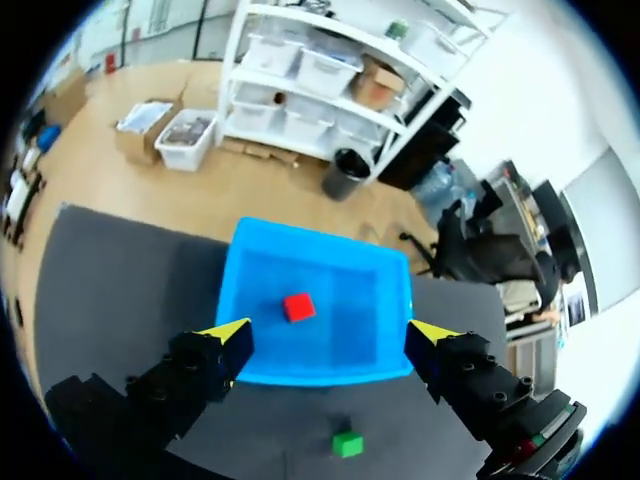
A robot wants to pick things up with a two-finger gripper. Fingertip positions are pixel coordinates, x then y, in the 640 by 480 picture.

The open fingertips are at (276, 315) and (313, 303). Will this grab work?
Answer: Yes

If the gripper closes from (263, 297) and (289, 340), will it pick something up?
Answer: No

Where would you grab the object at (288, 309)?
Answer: [[283, 281], [306, 336]]

